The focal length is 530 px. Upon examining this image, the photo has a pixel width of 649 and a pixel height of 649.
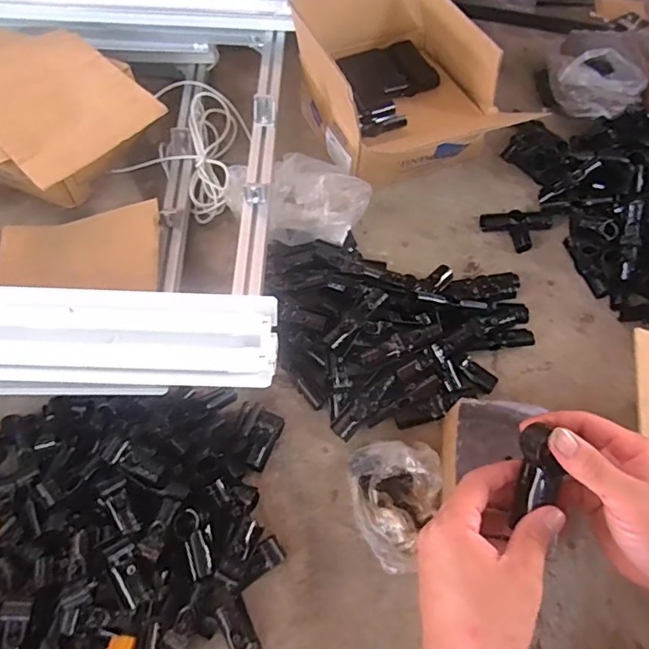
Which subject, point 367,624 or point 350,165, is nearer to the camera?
point 367,624

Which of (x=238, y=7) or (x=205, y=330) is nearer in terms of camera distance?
(x=205, y=330)

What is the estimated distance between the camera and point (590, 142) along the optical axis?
103.7 cm

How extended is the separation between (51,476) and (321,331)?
1.374 ft

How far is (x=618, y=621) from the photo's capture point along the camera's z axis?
0.73m

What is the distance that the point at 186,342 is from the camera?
675 millimetres

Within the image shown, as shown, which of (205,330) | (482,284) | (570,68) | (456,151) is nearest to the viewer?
(205,330)

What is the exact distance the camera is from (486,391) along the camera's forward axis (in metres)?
0.85

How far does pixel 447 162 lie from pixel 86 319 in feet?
2.52

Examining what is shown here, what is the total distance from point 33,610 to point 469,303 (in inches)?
28.66

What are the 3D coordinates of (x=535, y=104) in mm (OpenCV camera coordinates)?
(496, -516, 1192)

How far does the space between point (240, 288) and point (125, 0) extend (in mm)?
795

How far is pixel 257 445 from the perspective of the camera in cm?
79.4

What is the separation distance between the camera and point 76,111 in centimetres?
95.7

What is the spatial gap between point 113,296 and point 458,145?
0.68m

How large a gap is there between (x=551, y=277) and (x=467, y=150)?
13.02 inches

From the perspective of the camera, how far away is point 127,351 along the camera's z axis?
666 mm

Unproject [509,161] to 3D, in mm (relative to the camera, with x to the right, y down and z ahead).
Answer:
(398, -351, 1101)

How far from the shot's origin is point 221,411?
814mm

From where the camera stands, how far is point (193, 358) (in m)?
0.67

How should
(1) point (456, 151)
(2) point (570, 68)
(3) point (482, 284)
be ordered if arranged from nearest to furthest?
1. (3) point (482, 284)
2. (1) point (456, 151)
3. (2) point (570, 68)

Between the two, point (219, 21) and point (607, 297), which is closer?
point (607, 297)

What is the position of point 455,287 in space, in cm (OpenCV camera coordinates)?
(22.6, -6.5, 90.2)
